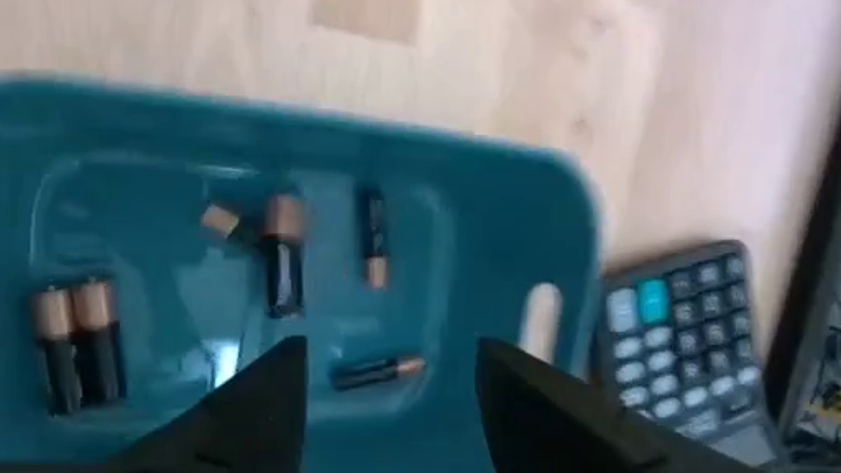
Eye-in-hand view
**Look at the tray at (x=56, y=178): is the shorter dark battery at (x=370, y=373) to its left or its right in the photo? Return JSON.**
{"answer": "right"}

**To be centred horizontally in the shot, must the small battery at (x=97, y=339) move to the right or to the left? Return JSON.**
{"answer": "right"}

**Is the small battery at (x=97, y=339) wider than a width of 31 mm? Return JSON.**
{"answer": false}

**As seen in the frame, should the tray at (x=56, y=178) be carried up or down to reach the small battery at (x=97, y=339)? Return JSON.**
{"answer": "down"}

